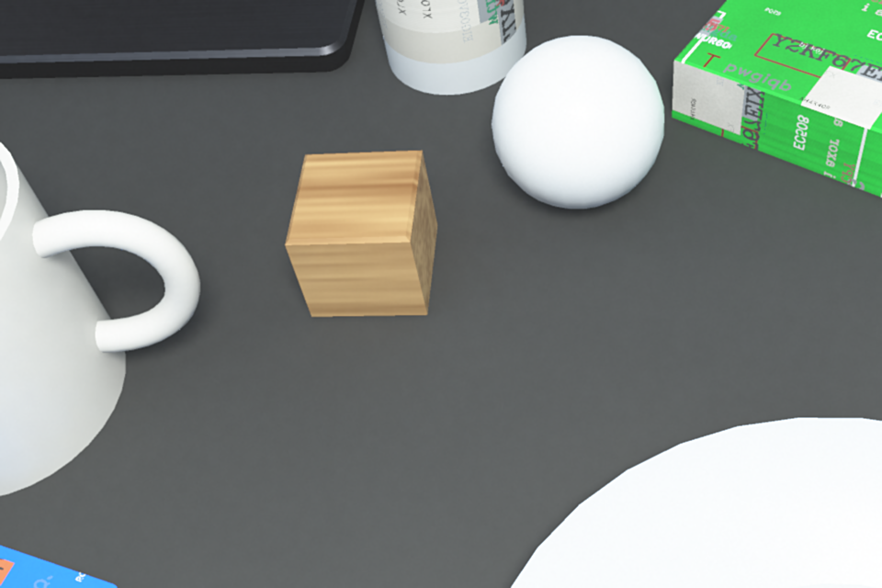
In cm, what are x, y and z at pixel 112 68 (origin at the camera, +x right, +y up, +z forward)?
(-13.1, 9.0, 44.4)

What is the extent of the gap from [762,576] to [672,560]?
0.89 inches

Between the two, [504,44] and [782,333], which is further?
[504,44]

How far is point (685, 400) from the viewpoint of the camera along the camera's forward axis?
0.320m

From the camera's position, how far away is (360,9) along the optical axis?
1.472ft

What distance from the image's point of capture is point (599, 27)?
1.405 feet

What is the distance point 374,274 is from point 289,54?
0.130 metres

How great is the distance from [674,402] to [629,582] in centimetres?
6.3

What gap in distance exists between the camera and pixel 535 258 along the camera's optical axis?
0.361 m

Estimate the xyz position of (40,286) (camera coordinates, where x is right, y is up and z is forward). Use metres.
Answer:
(-0.109, 0.002, 0.303)

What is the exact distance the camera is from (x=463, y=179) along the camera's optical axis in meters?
0.387

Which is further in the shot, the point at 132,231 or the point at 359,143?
the point at 359,143

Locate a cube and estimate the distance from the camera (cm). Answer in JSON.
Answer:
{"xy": [364, 233], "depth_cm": 32.6}

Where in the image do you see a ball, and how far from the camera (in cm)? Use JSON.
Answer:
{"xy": [578, 122], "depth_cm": 33.0}

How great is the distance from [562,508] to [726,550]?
4.6cm

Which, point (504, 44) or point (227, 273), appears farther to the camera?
point (504, 44)

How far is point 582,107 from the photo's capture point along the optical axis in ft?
1.083

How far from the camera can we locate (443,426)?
32.6 cm

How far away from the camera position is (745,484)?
0.286 metres
